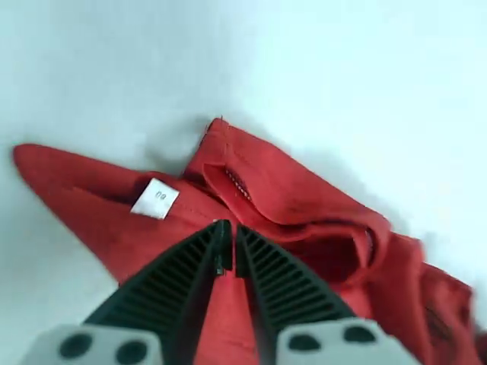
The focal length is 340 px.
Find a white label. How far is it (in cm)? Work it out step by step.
Pixel: (154, 203)
Endpoints: (147, 215), (165, 184)
Apparent size = √((165 − 147)² + (215 − 184)²) = 36 px
Physical size ≈ 1.7 cm
Depth = focal length × physical size / apparent size = 340 × 1.7 / 36 = 16.1 cm
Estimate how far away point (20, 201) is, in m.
0.18
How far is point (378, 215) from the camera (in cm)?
17.8
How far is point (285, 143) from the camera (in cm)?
18.3
